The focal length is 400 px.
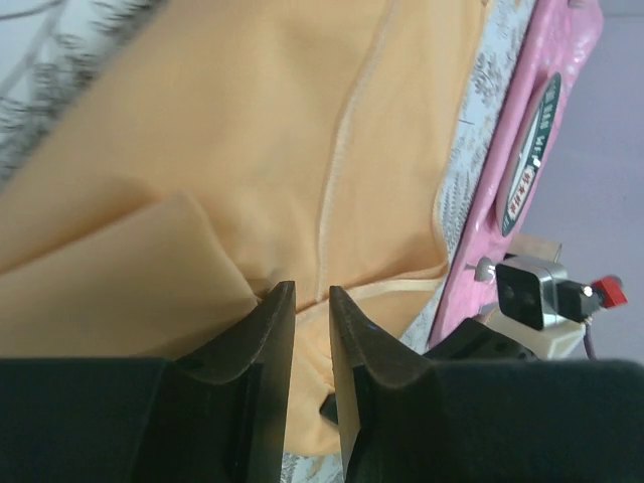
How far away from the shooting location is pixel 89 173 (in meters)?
0.079

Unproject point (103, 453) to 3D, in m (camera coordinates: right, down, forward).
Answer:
(-0.016, 0.015, 0.029)

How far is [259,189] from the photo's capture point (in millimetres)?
121

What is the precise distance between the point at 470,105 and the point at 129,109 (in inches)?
10.95

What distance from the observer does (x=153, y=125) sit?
0.086m

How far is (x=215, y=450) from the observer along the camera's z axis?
4.6 centimetres

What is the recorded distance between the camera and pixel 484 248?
1.701 feet

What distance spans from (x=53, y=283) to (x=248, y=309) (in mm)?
58

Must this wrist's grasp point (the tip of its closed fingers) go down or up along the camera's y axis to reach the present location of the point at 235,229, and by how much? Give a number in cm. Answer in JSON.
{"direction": "up", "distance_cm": 2.2}

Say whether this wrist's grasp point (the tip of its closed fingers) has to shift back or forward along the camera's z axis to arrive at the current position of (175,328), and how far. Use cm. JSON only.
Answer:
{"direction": "back", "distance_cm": 4.4}

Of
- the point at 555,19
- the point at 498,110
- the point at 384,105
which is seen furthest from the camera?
the point at 555,19

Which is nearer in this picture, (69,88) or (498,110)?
(69,88)

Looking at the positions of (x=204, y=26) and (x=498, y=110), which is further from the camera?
(x=498, y=110)

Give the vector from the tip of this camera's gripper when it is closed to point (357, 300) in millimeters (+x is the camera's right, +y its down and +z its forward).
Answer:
(25, 12, 66)

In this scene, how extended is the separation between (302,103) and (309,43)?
18 mm

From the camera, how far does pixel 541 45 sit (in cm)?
37.4

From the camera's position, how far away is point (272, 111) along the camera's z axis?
0.114 meters

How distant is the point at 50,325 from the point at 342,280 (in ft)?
0.455

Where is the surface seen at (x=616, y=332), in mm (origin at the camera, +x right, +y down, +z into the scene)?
(531, 153, 685)

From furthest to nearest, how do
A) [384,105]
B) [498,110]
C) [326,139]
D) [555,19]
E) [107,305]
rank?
[555,19] > [498,110] > [384,105] > [326,139] > [107,305]

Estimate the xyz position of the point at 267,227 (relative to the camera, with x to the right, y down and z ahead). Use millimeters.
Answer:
(-16, -6, 131)

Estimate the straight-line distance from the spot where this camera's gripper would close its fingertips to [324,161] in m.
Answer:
0.051

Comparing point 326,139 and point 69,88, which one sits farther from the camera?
point 326,139

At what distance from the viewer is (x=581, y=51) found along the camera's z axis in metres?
0.590

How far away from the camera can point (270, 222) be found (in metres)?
0.132

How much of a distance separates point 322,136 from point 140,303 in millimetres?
88
